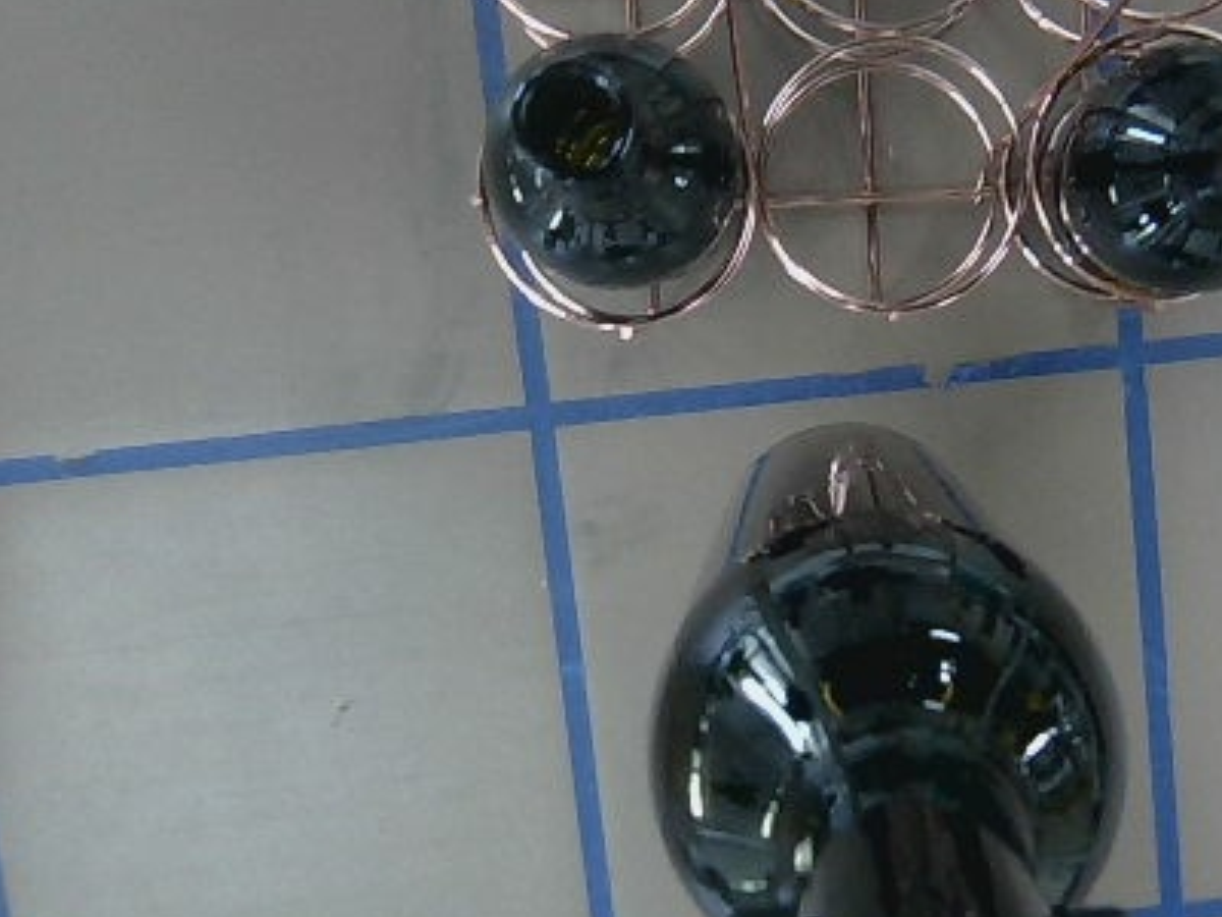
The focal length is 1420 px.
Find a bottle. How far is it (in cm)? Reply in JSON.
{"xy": [612, 142], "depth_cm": 30.1}
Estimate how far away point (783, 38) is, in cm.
54.7
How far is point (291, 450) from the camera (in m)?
0.559
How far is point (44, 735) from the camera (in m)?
0.569
